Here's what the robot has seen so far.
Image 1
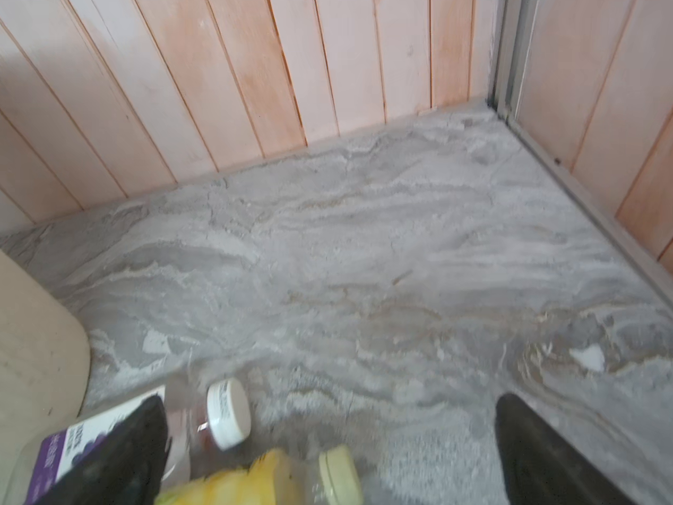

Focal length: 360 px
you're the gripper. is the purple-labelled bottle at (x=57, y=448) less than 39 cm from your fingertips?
Yes
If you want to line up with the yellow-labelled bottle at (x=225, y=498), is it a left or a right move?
left
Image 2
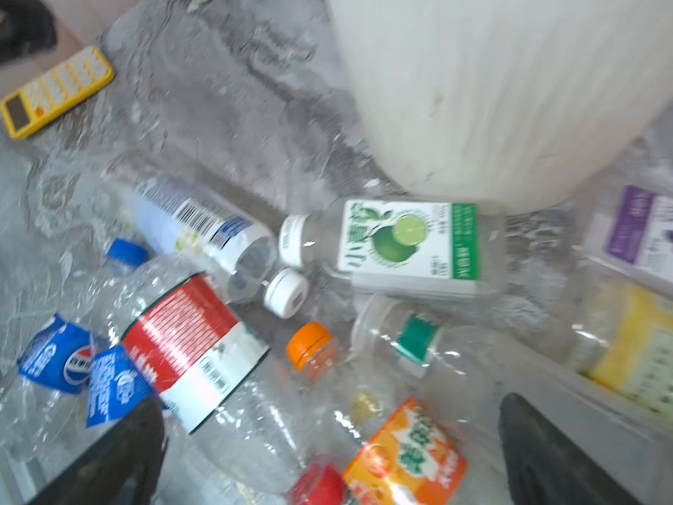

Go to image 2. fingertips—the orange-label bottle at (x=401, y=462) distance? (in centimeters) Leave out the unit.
11.3
